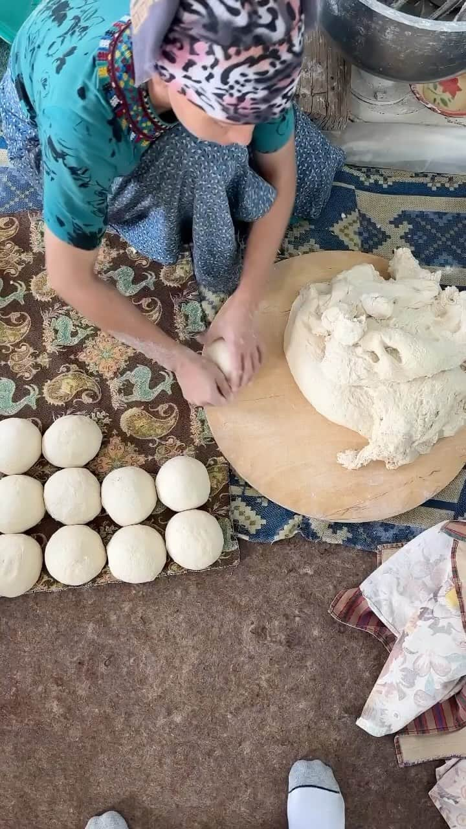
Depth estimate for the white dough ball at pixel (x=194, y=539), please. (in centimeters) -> 141 centimeters.
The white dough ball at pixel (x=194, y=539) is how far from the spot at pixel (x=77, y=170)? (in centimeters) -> 69 centimeters.
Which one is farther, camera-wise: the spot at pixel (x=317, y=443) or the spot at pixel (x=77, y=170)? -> The spot at pixel (x=317, y=443).
